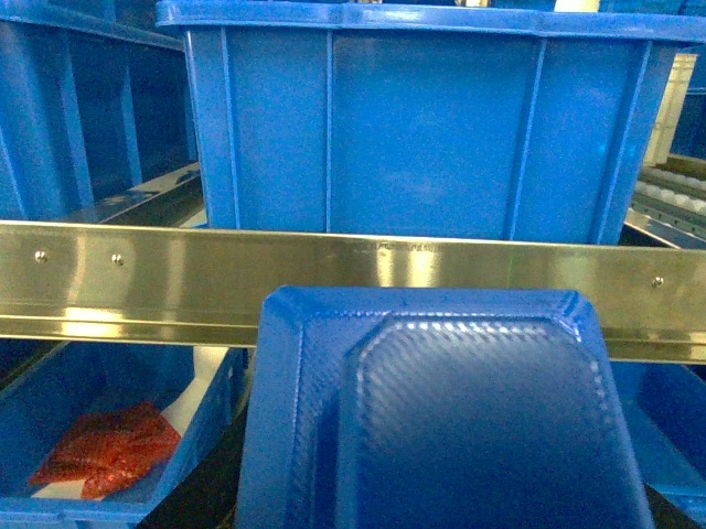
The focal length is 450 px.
[INFO] camera range to the point at (x=338, y=86): 28.9 cm.
[INFO] the point at (x=338, y=86)–the point at (x=82, y=162) distance: 22.8 cm.
[INFO] distance camera to the point at (x=82, y=162): 36.3 cm.
